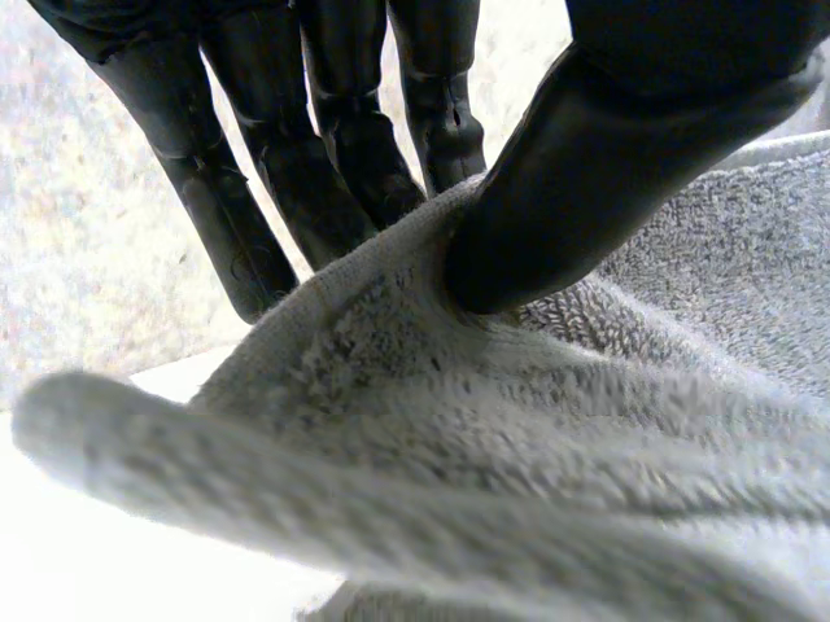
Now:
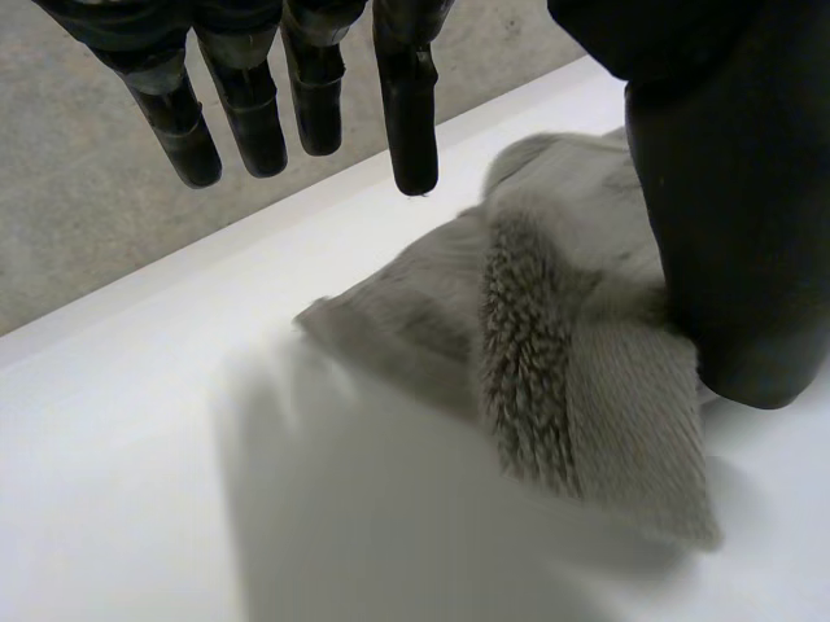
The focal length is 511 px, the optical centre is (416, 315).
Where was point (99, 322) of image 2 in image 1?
[0, 470]
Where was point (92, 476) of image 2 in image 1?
out of view
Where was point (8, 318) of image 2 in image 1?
out of view
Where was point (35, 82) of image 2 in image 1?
[11, 177]
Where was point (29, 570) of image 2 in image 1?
out of view
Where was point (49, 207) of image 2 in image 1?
out of view
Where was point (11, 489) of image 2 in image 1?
out of view
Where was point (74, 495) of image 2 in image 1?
out of view
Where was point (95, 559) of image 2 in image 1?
out of view
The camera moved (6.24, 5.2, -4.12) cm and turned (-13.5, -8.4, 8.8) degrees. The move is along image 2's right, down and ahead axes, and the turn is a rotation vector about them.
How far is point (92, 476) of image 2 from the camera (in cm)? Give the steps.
Match in image 1: out of view, so can't triangulate
Depth by eye ~ 27.7 cm
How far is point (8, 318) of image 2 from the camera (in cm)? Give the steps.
Match in image 1: out of view, so can't triangulate
Depth by eye ~ 52.6 cm
